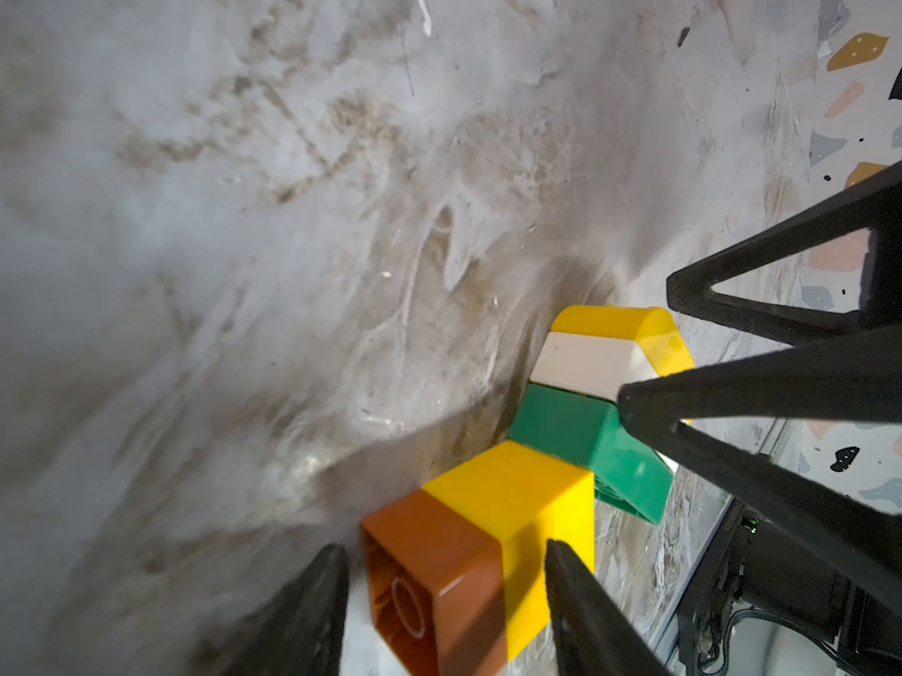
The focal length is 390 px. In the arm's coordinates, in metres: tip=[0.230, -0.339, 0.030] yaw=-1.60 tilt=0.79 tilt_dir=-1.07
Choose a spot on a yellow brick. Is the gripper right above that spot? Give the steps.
Yellow brick: at (645, 324)
Spot straight below the gripper: (446, 562)
Offset right in the image ≈ 0.076 m
Offset up in the image ≈ 0.051 m
Image right, in the arm's axes = (cos(yaw), sin(yaw)) = (cos(-1.60), sin(-1.60)) = (-0.029, -1.000)
Image up, in the arm's axes = (-sin(yaw), cos(yaw)) = (1.000, -0.029)
Move = offset right × image right + offset up × image up = 0.076 × (-0.029, -1.000) + 0.051 × (1.000, -0.029) = (0.049, -0.077) m
New position = tip + move = (0.230, -0.339) + (0.049, -0.077) = (0.279, -0.416) m
Distance to move = √(0.049² + (-0.077)²) = 0.091 m
Lined up (within 0.02 m)? 0.091 ≥ 0.02, so no
